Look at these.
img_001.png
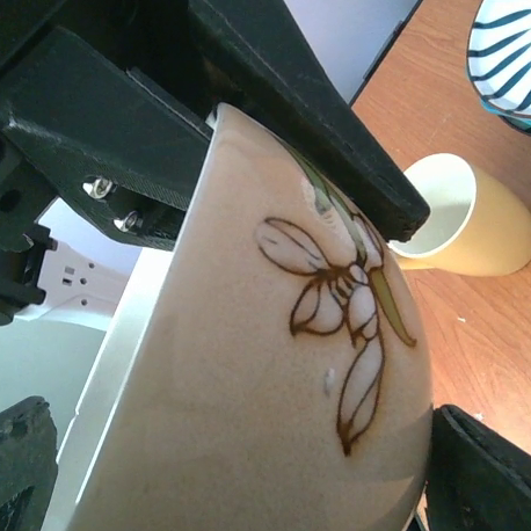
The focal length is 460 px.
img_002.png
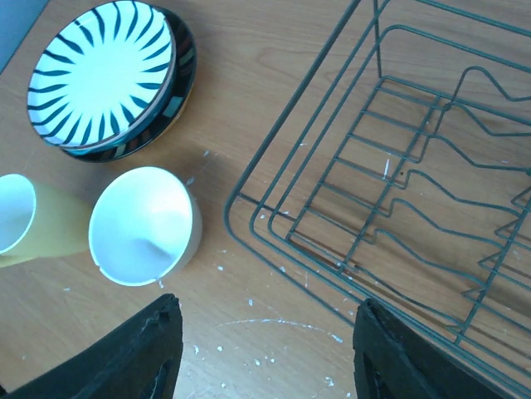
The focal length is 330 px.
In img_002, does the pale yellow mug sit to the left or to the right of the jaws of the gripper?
left
